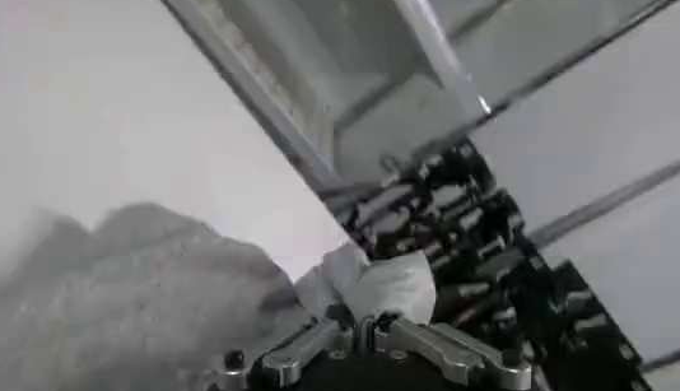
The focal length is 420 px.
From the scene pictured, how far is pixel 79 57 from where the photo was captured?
326 mm

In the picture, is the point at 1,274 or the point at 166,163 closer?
the point at 1,274

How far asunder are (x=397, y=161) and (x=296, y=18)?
0.549 meters

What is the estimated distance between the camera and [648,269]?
2.066m

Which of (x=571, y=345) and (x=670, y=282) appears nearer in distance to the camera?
(x=571, y=345)

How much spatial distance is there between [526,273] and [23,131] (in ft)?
4.915

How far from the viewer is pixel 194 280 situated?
0.309 m

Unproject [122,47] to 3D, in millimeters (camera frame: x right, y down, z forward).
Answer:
(-200, -136, 388)

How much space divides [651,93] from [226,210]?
5.989ft

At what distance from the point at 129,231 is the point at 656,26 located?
1.839 m

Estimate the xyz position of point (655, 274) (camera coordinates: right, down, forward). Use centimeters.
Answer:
(156.8, 39.3, 207.9)

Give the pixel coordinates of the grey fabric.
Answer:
(366, 289)

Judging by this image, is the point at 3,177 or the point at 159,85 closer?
the point at 3,177

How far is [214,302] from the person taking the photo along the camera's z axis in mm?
317

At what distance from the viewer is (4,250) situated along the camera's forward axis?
19.9 cm

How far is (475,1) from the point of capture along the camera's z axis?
1230 mm

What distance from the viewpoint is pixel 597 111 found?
1.630 metres

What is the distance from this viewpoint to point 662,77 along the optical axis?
158.9 cm
